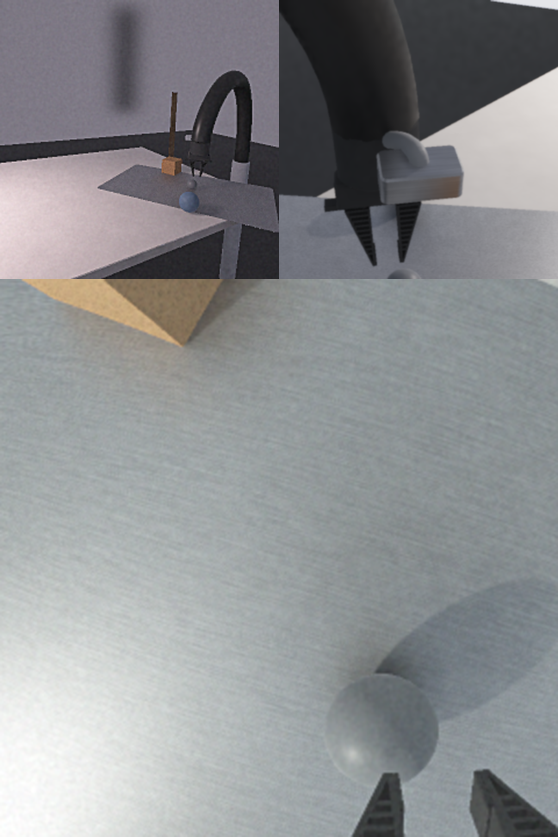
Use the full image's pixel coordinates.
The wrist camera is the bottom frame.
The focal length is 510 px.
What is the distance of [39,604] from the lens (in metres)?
0.204

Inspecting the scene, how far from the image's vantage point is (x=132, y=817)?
0.686 ft

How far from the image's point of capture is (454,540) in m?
0.175

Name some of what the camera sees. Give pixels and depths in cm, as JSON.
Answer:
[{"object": "ball", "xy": [380, 729], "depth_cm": 14.8}]

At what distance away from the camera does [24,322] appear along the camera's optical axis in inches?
7.63

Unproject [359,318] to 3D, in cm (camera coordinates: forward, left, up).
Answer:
(17.2, -2.6, 8.8)

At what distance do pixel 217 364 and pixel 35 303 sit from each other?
0.312 ft

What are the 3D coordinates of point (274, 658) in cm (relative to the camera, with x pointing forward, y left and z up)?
(19.0, 0.2, -3.7)

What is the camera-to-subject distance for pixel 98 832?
8.42 inches

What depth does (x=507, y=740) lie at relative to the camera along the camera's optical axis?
0.179 m

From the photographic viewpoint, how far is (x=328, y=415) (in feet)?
0.584

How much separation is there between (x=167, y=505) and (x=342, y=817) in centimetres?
14.3

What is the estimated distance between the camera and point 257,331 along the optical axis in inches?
7.04
